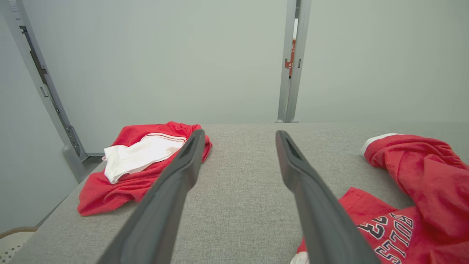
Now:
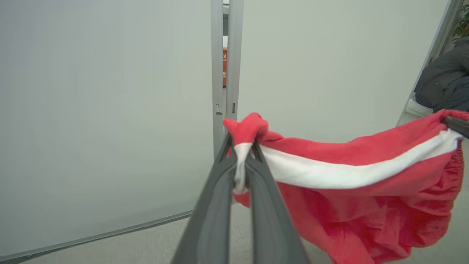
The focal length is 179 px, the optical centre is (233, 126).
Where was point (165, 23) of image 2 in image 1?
out of view
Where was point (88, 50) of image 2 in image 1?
[202, 16]
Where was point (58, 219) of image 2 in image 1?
hidden
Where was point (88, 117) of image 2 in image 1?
[196, 63]
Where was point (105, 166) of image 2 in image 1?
[201, 100]
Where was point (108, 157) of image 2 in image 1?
[204, 94]
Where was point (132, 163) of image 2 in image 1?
[218, 100]
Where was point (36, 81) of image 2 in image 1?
[172, 37]
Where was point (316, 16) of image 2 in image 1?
out of view
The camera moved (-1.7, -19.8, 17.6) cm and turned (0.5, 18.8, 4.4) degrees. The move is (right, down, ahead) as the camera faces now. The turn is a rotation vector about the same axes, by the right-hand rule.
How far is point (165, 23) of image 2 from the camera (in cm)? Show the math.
Same point in image 1: out of view, so can't triangulate
Depth by eye ≈ 40.7 cm
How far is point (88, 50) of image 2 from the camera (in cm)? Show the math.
Same point in image 1: (202, 16)
Lens distortion: too large to triangulate
Depth by eye ≈ 38.0 cm
